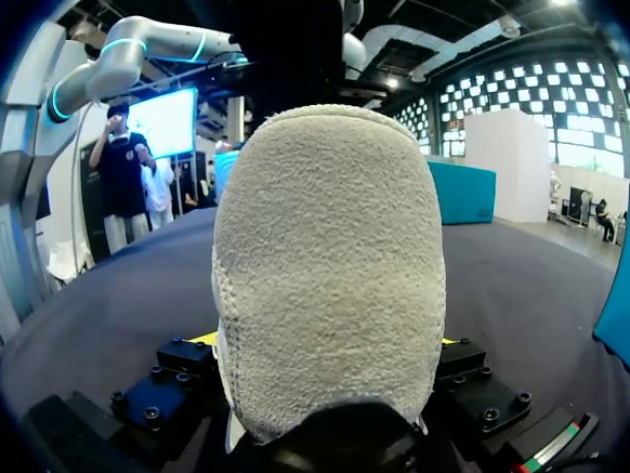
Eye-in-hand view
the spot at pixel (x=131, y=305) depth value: 17.8 centimeters.
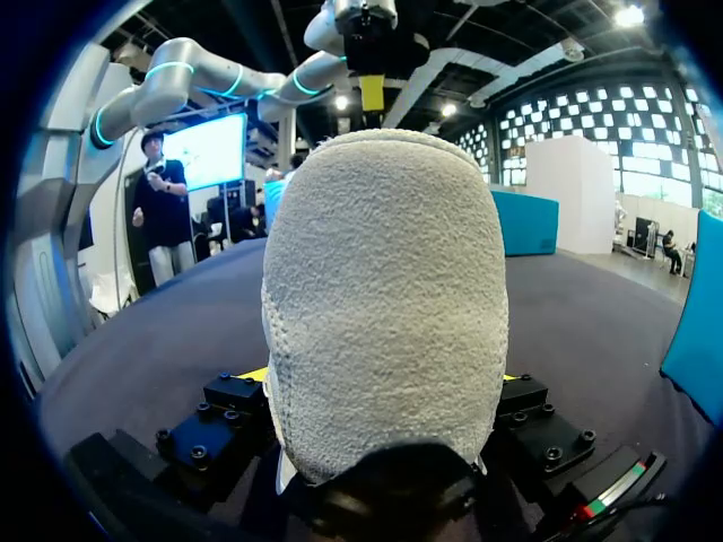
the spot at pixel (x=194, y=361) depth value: 14.8 centimeters.
